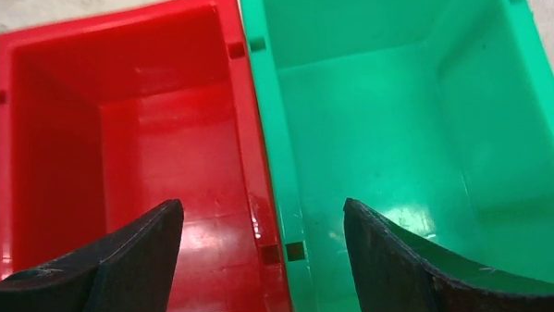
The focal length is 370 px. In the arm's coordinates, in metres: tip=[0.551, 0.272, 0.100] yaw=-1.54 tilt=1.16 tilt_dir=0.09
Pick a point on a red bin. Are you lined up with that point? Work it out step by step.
Red bin: at (127, 112)
Spot straight below the gripper: (261, 208)
Error right in the image ~ -0.099 m
Error up in the image ~ 0.074 m
Image right, in the arm's axes = (cos(yaw), sin(yaw)) = (cos(-1.54), sin(-1.54)) = (0.031, -1.000)
Image up, in the arm's axes = (-sin(yaw), cos(yaw)) = (1.000, 0.031)
Move = error right * image right + error up * image up = -0.099 * (0.031, -1.000) + 0.074 * (1.000, 0.031) = (0.071, 0.101) m
New position = tip + move = (0.551, 0.272) + (0.071, 0.101) = (0.622, 0.373) m
Length of the move = sqrt(0.071**2 + 0.101**2) = 0.123 m
Lined up (within 0.02 m)? 0.123 >= 0.02, so no
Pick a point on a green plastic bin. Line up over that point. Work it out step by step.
Green plastic bin: at (404, 81)
Spot straight below the gripper: (261, 208)
Error right in the image ~ 0.081 m
Error up in the image ~ 0.091 m
Image right, in the arm's axes = (cos(yaw), sin(yaw)) = (cos(-1.54), sin(-1.54)) = (0.031, -1.000)
Image up, in the arm's axes = (-sin(yaw), cos(yaw)) = (1.000, 0.031)
Move = error right * image right + error up * image up = 0.081 * (0.031, -1.000) + 0.091 * (1.000, 0.031) = (0.094, -0.078) m
New position = tip + move = (0.551, 0.272) + (0.094, -0.078) = (0.645, 0.194) m
Length of the move = sqrt(0.094**2 + (-0.078)**2) = 0.122 m
Lined up before the move (within 0.02 m)? 0.122 >= 0.02, so no
